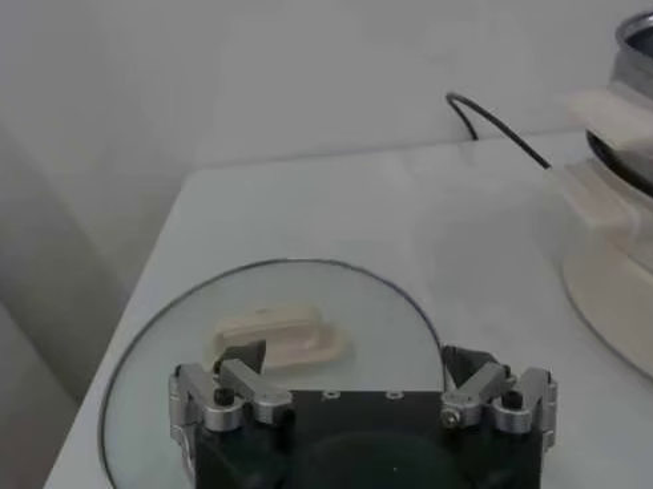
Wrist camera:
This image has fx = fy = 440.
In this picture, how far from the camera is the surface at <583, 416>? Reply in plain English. Approximately 0.299 m.
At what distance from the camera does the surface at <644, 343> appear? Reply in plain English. The surface at <644, 343> sits about 0.304 m away.
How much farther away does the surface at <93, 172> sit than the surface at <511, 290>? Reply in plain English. It's 0.232 m farther away.
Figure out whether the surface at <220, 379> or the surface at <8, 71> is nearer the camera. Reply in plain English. The surface at <220, 379> is in front.
